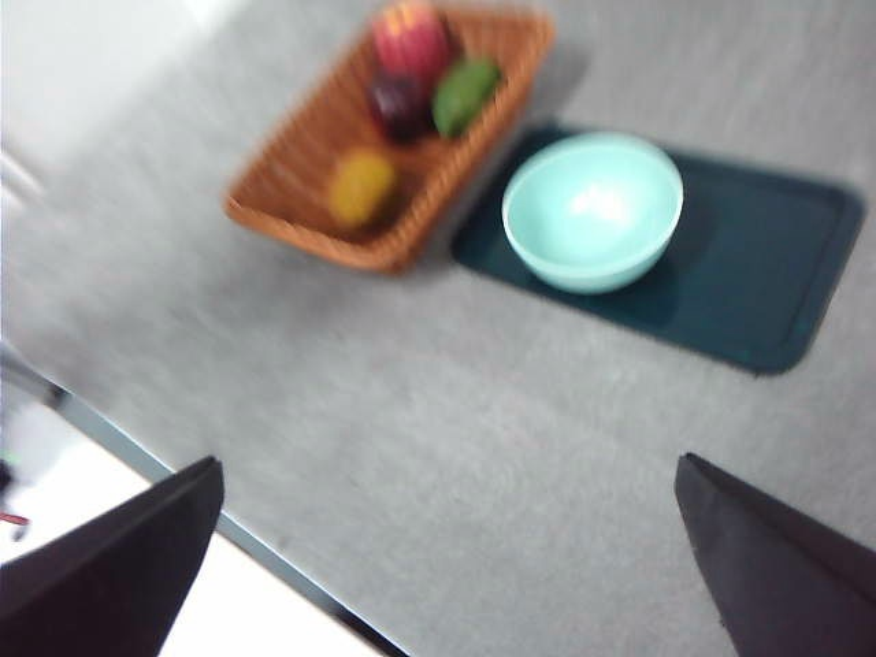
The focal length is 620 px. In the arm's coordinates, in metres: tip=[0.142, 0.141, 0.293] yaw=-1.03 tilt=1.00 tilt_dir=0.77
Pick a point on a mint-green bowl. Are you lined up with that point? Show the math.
Mint-green bowl: at (591, 205)
Where the gripper would land if lowered vertically: (609, 645)
Offset right in the picture ≈ 0.030 m (measured in the arm's xy plane; from this camera angle, the point appears left of the landing spot)
Offset up in the picture ≈ 0.295 m
Picture right, in the arm's axes = (cos(yaw), sin(yaw)) = (cos(-1.03), sin(-1.03)) = (0.515, -0.857)
Picture up, in the arm's axes = (-sin(yaw), cos(yaw)) = (0.857, 0.515)
Move = offset right × picture right + offset up × picture up = 0.030 × (0.515, -0.857) + 0.295 × (0.857, 0.515) = (0.268, 0.126) m
New position = tip + move = (0.142, 0.141) + (0.268, 0.126) = (0.410, 0.267) m
Distance to move = √(0.268² + 0.126²) = 0.296 m
Lined up (within 0.02 m)? 0.296 ≥ 0.02, so no
